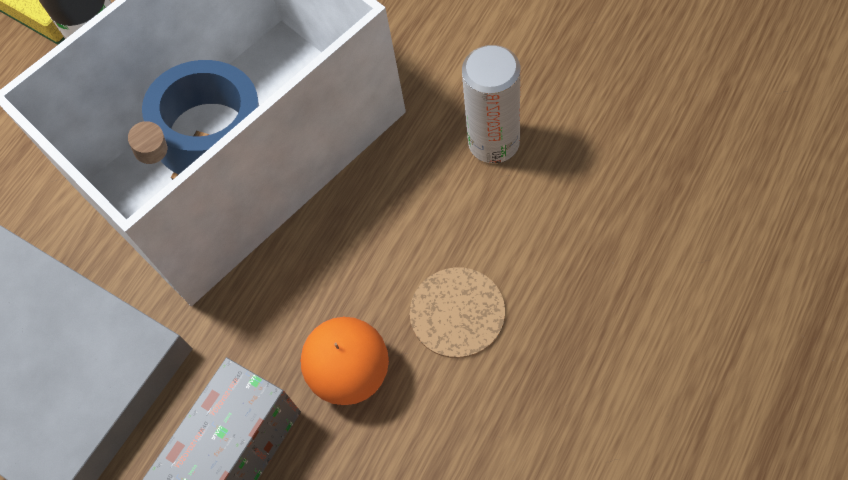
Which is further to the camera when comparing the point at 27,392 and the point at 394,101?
the point at 394,101

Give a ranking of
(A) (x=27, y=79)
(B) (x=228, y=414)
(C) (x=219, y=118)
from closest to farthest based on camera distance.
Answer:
1. (B) (x=228, y=414)
2. (A) (x=27, y=79)
3. (C) (x=219, y=118)

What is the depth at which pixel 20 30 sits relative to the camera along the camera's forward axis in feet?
3.517

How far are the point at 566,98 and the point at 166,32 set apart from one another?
414 millimetres

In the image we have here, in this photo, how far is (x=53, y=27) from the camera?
1033mm

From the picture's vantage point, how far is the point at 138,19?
88.0 cm

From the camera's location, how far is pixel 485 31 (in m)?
1.011

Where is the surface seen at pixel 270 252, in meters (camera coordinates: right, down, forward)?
(-0.154, 0.013, 0.919)

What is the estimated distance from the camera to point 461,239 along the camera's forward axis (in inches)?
35.66

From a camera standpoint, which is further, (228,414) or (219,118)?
(219,118)

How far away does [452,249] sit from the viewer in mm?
902

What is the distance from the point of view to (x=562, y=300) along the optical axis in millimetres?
869

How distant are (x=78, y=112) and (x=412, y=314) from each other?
38.2cm

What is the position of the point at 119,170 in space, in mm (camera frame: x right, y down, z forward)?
(-323, -74, 973)

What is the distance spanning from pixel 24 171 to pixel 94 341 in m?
0.249

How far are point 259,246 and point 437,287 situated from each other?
187 millimetres

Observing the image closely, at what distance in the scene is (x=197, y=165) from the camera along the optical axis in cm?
76.9
